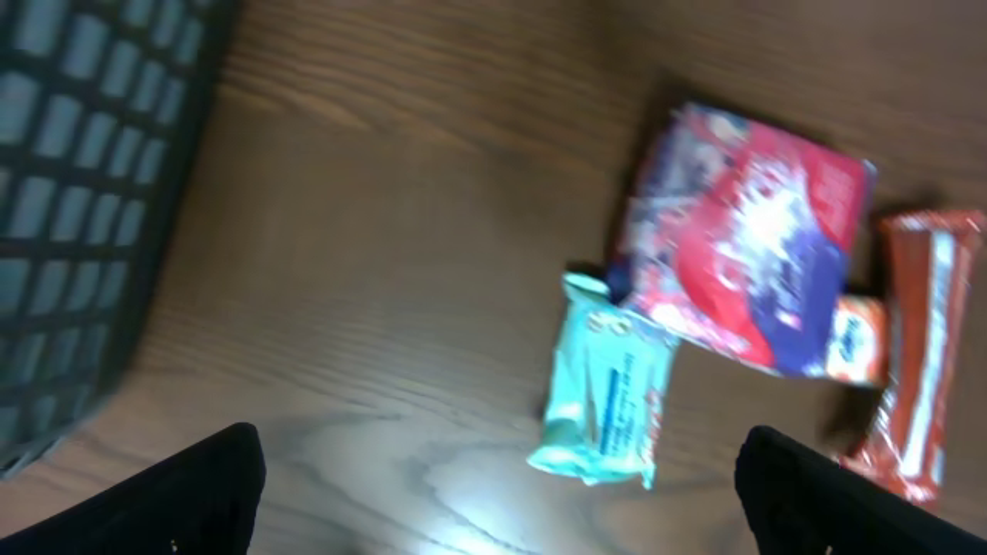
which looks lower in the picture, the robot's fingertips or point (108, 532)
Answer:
Point (108, 532).
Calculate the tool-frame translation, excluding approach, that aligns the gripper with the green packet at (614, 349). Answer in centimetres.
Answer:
Right: 7.0 centimeters, then down: 9.8 centimeters.
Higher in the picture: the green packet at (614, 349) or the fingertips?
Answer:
The green packet at (614, 349).
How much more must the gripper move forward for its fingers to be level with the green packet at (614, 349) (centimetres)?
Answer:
18.0 centimeters.
